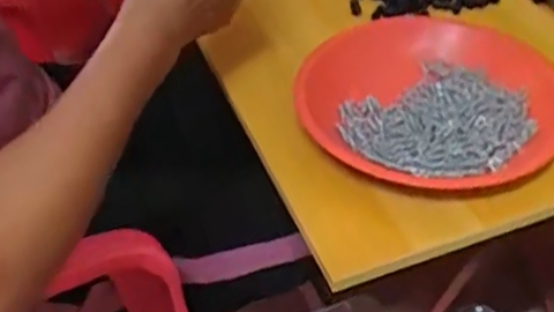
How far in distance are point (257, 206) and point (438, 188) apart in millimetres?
334

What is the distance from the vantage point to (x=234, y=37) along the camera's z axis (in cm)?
63.8

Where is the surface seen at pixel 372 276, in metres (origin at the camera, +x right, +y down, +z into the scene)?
(0.059, 0.075, 0.430)

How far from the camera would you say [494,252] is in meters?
0.89

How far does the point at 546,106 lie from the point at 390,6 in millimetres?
189

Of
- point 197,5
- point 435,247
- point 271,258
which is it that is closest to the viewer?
point 435,247

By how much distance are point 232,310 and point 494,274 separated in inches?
17.03

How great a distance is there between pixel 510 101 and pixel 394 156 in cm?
11.1

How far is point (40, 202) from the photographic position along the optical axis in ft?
1.27

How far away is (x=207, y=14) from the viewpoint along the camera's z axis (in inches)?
19.80

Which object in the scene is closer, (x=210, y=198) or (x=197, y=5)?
(x=197, y=5)

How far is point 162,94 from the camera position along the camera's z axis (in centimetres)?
50.4

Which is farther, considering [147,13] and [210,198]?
[210,198]

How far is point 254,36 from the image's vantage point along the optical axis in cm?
66.1

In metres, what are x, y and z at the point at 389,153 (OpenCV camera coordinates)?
(0.079, -0.002, 0.487)

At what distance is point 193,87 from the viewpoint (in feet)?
1.75

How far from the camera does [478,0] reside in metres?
0.65

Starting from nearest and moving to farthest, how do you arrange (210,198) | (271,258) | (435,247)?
(435,247) < (271,258) < (210,198)

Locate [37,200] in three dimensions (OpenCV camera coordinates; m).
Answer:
(-0.131, 0.024, 0.382)

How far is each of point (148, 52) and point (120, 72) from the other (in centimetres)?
2.7

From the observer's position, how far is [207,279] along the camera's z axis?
582 mm

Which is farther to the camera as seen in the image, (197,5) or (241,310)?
(241,310)

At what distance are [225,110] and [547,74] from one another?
0.26 meters
